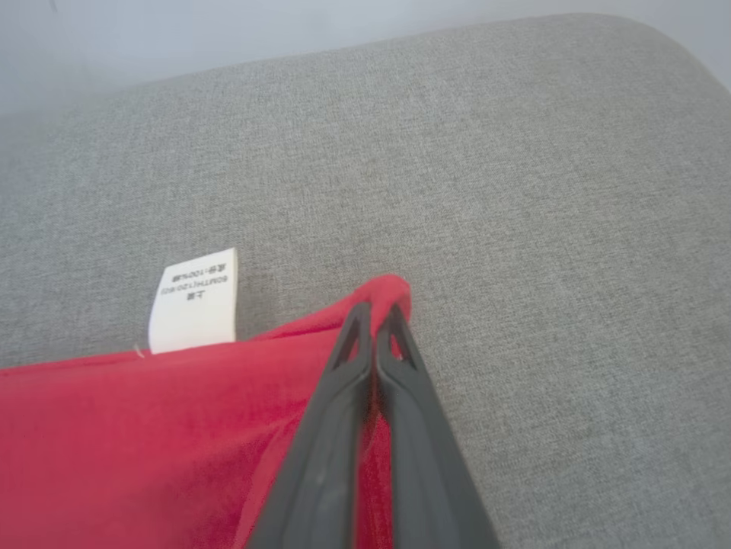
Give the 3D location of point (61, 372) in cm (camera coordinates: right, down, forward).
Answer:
(-11.7, 3.8, 14.6)

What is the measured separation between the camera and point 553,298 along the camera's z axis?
0.154 meters

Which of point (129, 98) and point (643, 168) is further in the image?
point (129, 98)

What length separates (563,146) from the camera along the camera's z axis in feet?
0.650

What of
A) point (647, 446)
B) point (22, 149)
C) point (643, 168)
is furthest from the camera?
point (22, 149)

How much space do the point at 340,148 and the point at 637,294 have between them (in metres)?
0.160

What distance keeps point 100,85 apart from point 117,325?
35.4cm

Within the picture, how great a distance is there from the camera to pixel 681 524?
4.44 inches

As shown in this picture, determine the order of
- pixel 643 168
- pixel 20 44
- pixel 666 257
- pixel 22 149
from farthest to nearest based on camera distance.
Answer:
pixel 20 44 > pixel 22 149 > pixel 643 168 > pixel 666 257

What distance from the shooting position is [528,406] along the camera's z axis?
13.3 centimetres

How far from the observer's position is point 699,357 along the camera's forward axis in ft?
0.458

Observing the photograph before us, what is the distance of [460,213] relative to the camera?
0.584ft

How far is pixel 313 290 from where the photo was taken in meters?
0.162

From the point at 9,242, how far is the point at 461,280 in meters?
0.219

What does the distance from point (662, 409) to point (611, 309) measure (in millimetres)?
43

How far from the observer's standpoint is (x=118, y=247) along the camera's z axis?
7.14 inches

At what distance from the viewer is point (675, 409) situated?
0.427 ft

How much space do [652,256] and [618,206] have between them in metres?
0.030

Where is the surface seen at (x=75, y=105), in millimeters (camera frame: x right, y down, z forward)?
(-187, -108, 254)

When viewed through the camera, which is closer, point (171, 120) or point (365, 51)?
point (171, 120)

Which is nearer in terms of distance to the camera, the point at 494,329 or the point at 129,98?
the point at 494,329

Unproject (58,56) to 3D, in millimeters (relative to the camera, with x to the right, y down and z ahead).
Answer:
(-287, -203, 369)

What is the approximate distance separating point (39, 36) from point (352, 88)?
0.326 m
